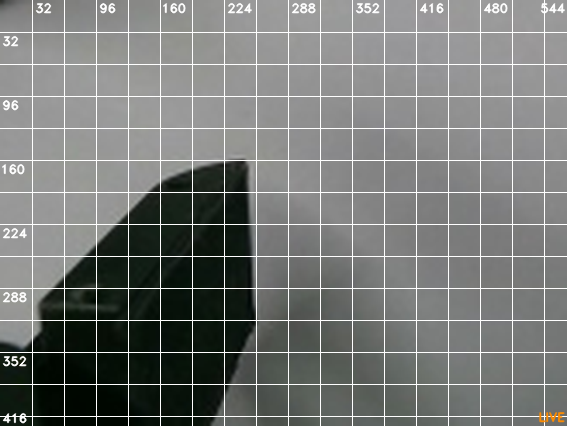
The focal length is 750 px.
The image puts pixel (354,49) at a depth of 5.1 in.
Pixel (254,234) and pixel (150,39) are 1.8 in apart.
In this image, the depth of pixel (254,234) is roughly 4.7 in.
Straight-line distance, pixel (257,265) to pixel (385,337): 0.9 in.
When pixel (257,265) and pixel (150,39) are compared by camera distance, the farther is pixel (150,39).
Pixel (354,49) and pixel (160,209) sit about 2.4 in from each other.
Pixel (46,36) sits 5.7 in from the camera.
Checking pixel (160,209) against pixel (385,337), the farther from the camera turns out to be pixel (385,337).
